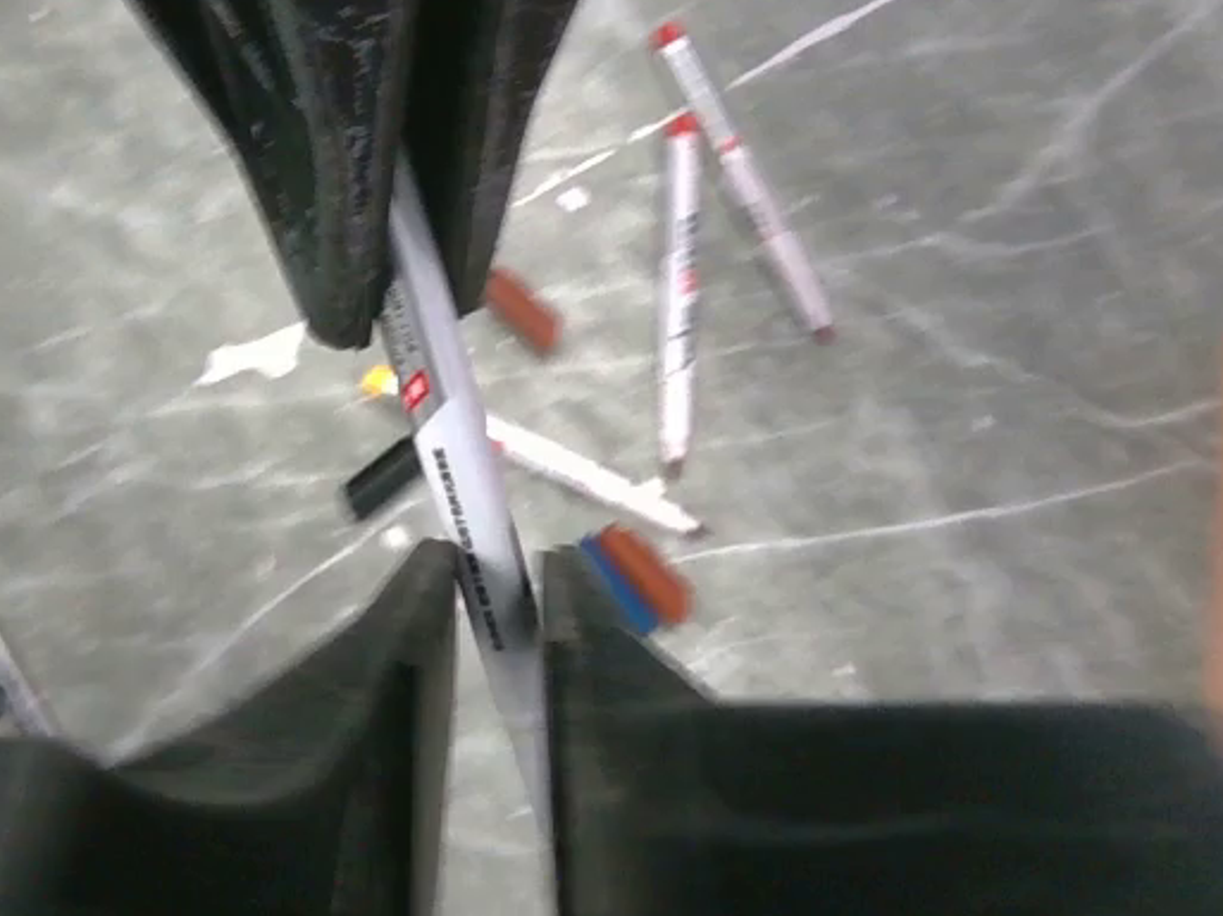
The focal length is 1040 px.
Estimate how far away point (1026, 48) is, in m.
0.412
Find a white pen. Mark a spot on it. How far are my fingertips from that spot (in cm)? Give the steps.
Where the fingertips would meet: pixel (503, 567), depth: about 14.9 cm
White pen: pixel (787, 261), depth: about 38.9 cm
Ahead = object depth - fingertip depth = 38.9 - 14.9 = 24.0 cm
Right of the fingertips: about 9.8 cm
Down from the fingertips: about -8.5 cm
Straight-line distance = sqrt(ahead^2 + right^2 + down^2) = sqrt(24.0^2 + 9.8^2 + (-8.5)^2) = 27.3 cm
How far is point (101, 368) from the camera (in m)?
0.368
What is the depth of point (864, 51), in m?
0.405
